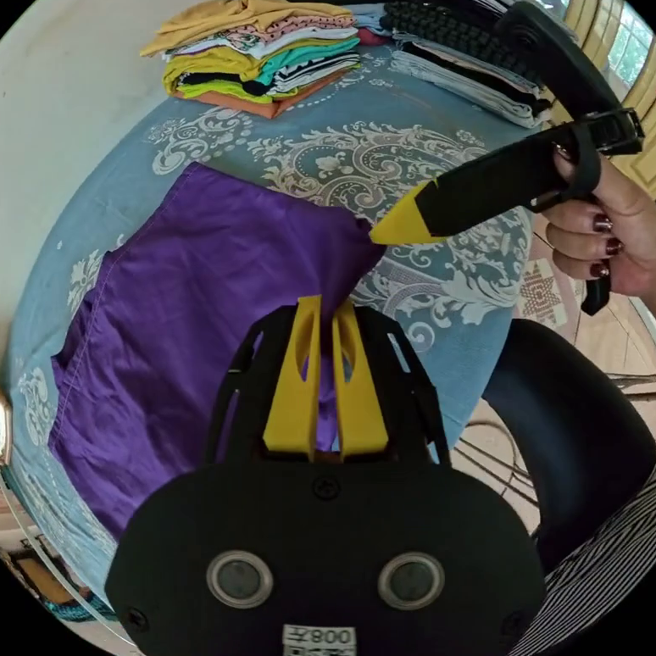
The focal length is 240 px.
Guess how far the surface at x=228, y=307 is from the lens. [m]
0.248

Distance from the surface at x=330, y=142 to the surface at x=149, y=268, in m?
0.316

How much further away from here is the surface at x=330, y=142 than the surface at x=274, y=425, in m?
0.224

